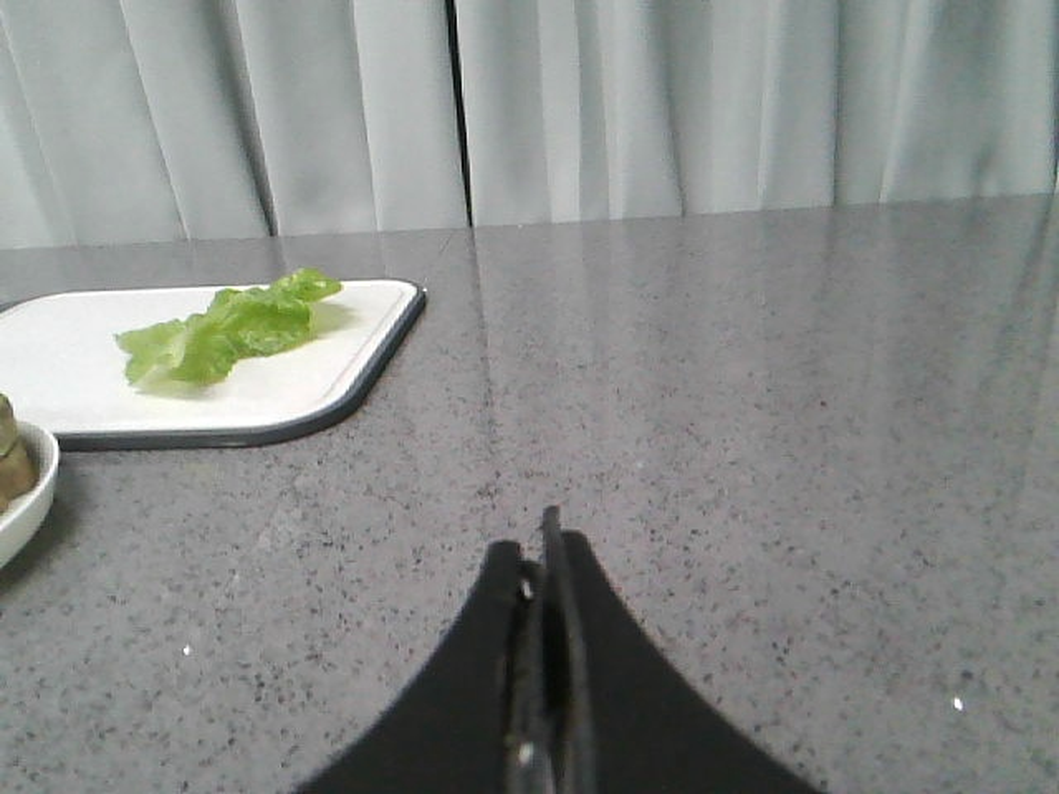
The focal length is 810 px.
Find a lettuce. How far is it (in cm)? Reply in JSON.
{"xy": [258, 321], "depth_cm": 49.1}
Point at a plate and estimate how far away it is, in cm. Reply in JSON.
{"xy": [30, 508], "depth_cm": 30.8}
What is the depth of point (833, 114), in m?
0.705
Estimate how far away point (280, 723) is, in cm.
22.8
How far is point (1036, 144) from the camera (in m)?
0.704
